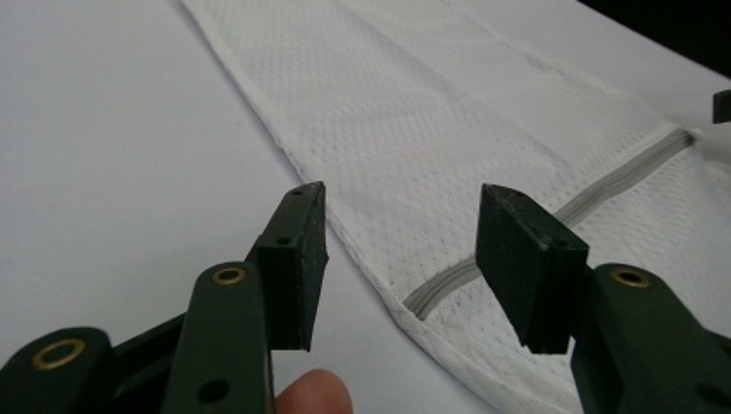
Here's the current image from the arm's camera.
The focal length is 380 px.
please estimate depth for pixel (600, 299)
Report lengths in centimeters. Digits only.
6.4
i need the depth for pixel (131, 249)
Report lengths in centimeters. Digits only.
16.0
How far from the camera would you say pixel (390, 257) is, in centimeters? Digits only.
17.7
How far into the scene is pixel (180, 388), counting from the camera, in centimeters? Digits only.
4.7
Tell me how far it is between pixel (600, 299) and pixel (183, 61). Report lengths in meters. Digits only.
0.281
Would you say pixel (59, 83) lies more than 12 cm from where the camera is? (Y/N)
Y.
